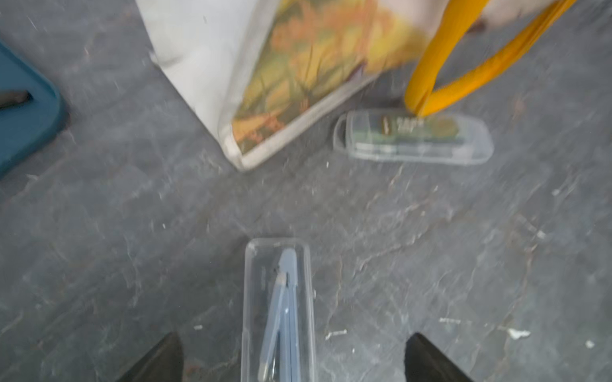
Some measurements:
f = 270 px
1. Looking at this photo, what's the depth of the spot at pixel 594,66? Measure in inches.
Roughly 13.2 inches.
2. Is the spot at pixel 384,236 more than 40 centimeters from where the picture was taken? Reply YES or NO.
NO.
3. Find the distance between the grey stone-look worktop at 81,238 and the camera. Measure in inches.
Roughly 7.1 inches.
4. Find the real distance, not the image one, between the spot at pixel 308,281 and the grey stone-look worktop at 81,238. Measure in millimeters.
Roughly 162 millimeters.
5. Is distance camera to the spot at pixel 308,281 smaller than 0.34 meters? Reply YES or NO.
YES.
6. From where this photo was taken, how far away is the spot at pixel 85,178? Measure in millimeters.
Roughly 198 millimeters.
